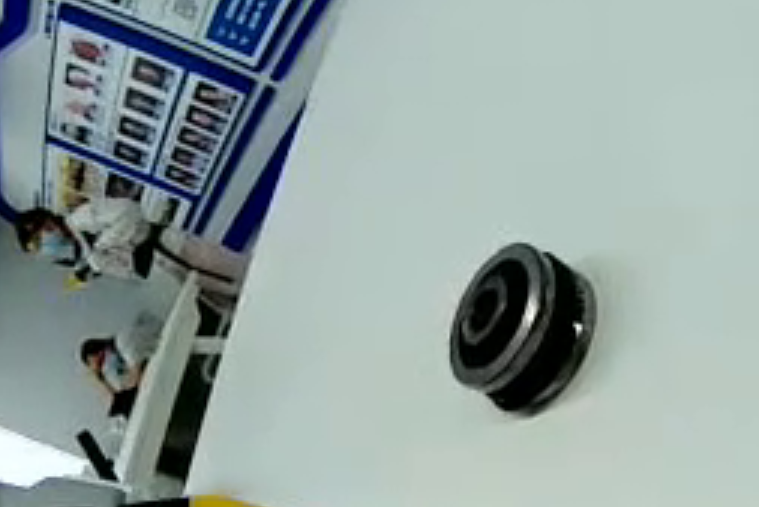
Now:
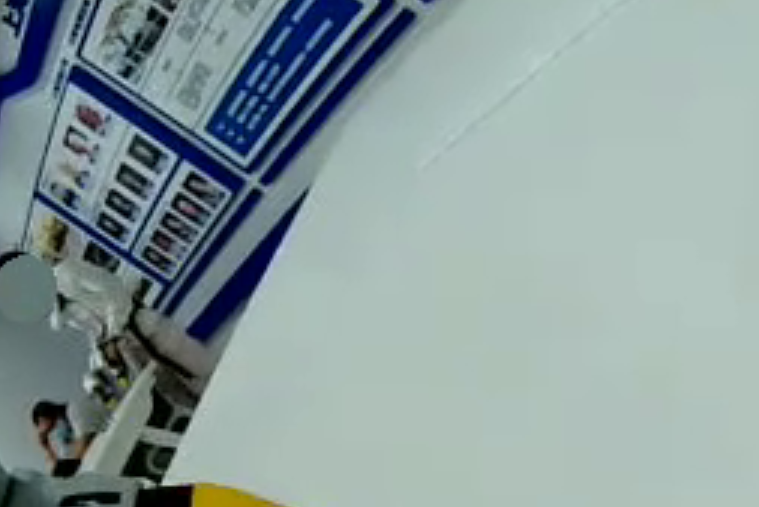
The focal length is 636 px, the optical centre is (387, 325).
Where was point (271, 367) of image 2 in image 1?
[316, 209]
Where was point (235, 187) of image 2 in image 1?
[247, 88]
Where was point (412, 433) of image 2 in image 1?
[494, 184]
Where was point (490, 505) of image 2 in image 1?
[616, 207]
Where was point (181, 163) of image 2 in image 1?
[188, 76]
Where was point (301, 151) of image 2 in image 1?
[306, 41]
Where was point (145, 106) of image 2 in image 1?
[141, 27]
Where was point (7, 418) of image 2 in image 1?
[58, 364]
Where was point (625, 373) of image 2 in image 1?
[741, 26]
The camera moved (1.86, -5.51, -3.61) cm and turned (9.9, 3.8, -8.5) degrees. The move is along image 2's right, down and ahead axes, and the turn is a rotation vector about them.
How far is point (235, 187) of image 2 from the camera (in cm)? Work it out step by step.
Same point in image 1: (247, 88)
Lens distortion: too large to triangulate
Depth by eye ≈ 301.0 cm
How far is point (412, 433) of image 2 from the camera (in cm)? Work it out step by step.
Same point in image 1: (494, 184)
Lens distortion: small
Corrected for the turn = (494, 184) rotated by (-9.9, -3.8, 8.5) degrees = (460, 310)
Disparity in y = 310 − 433 = -123 px
Pixels from centre = 310 − 325 = -15 px
Depth = (focal length × move down − pixels from centre × move ahead) / disparity = (636 × (-5.51) − (-15) × (-3.61)) / (-123) = (-3504.36 − 54.15) / (-123) = -3558.51 / (-123) = 28.9 cm
